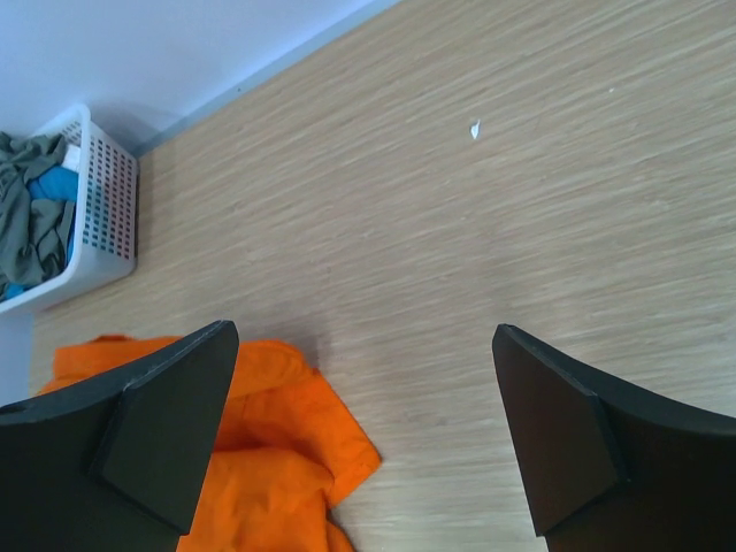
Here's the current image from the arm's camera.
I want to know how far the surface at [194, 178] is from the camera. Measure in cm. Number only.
62.3
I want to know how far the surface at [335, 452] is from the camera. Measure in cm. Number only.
43.0
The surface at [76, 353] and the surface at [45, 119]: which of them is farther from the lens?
surface at [45, 119]
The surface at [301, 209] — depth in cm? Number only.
51.4
